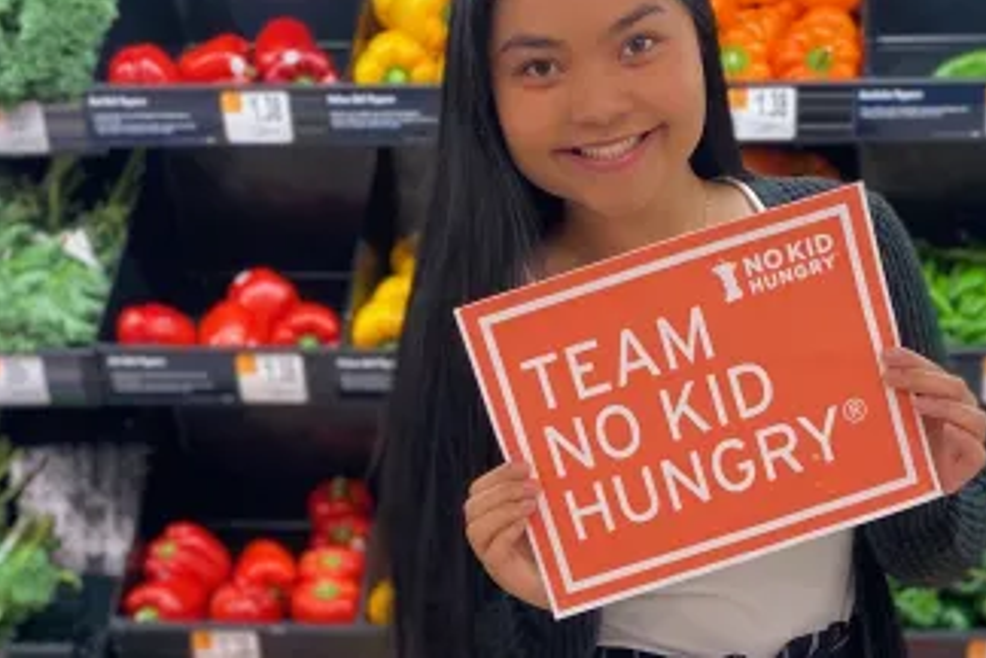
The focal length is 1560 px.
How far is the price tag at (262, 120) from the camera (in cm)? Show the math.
Edge pixels: (221, 117), (292, 117)
Actual span ~ 10.6 cm
Span in the image = 292 - 221 = 71 px
Depth = focal length * actual span / span in the image = 1560 * 10.6 / 71 = 232.9 cm
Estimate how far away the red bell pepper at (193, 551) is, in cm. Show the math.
Edge pixels: (144, 556), (231, 556)
Actual span ~ 15.4 cm
Span in the image = 231 - 144 = 87 px
Depth = focal length * actual span / span in the image = 1560 * 15.4 / 87 = 276.1 cm
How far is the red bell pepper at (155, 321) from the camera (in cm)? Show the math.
Edge pixels: (114, 323), (195, 323)
Actual span ~ 13.3 cm
Span in the image = 195 - 114 = 81 px
Depth = focal length * actual span / span in the image = 1560 * 13.3 / 81 = 256.1 cm
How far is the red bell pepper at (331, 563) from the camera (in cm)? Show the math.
Edge pixels: (298, 561), (364, 564)
Actual span ~ 11.4 cm
Span in the image = sqrt((364 - 298)**2 + (564 - 561)**2) = 66 px
Depth = focal length * actual span / span in the image = 1560 * 11.4 / 66 = 269.5 cm
